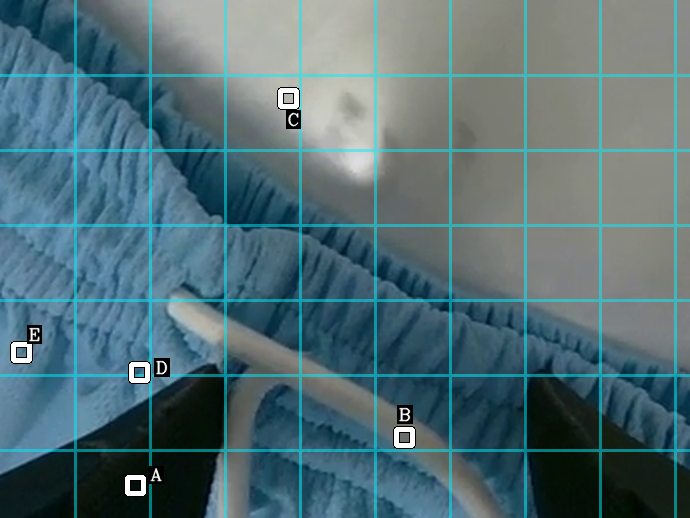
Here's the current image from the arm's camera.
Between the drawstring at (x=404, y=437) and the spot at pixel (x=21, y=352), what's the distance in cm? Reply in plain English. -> I'd say 8.1 centimeters.
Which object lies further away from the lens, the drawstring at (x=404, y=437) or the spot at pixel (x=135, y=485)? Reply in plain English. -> The more distant is the drawstring at (x=404, y=437).
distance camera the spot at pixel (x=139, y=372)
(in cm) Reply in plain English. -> About 16.3 centimeters from the camera.
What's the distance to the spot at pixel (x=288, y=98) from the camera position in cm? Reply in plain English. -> About 14.9 centimeters.
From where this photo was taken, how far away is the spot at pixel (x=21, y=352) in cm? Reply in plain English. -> Maybe 16.5 centimeters.
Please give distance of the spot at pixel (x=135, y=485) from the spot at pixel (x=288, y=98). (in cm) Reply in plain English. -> My estimate is 7.6 centimeters.
